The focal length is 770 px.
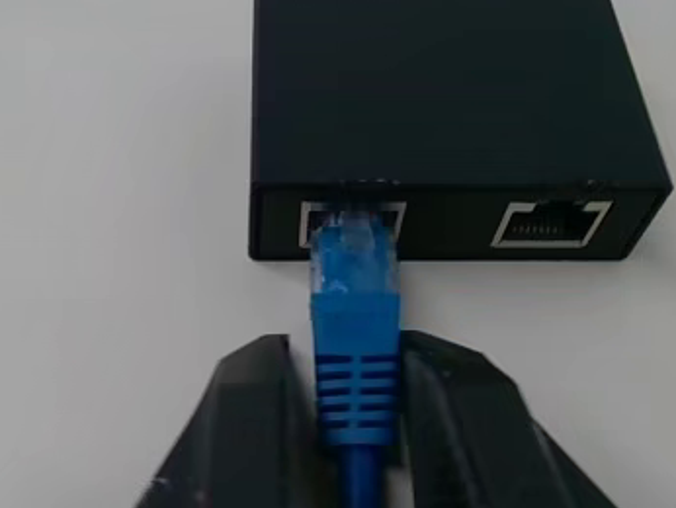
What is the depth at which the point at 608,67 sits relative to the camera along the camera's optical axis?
0.12 meters

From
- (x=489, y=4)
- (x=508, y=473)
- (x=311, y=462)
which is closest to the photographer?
(x=508, y=473)

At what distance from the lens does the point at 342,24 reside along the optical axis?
0.12 m

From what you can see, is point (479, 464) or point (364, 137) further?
point (364, 137)

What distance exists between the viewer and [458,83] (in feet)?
0.38

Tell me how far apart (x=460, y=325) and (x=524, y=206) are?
20mm

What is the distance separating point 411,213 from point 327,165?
0.01 m

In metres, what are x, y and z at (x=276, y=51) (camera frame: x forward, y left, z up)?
(0.115, 0.009, 0.030)

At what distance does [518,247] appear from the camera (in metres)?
0.12

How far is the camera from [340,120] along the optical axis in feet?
0.36

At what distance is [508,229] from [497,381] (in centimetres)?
3.9

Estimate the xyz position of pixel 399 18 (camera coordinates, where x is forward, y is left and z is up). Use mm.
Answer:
(120, -9, 36)

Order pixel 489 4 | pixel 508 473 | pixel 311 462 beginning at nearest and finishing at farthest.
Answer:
1. pixel 508 473
2. pixel 311 462
3. pixel 489 4

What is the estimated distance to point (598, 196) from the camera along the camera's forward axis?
109 mm

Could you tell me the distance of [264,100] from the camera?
11.0 centimetres

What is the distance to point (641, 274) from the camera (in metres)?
0.12

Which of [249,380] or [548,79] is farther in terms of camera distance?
[548,79]

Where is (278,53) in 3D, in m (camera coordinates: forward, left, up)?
(0.115, 0.009, 0.029)

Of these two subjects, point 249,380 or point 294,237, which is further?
point 294,237

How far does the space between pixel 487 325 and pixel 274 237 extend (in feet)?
0.11

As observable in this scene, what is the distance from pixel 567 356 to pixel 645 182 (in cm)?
2.7

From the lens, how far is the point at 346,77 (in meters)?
0.11

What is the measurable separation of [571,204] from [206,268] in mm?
54
